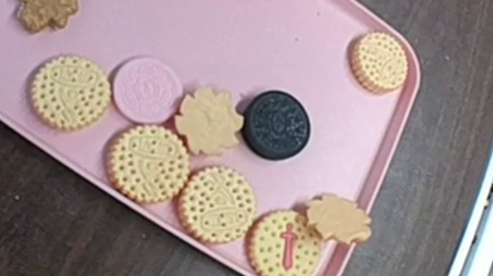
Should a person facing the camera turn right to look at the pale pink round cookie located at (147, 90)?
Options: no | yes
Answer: yes
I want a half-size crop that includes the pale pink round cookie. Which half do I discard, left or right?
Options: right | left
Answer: right
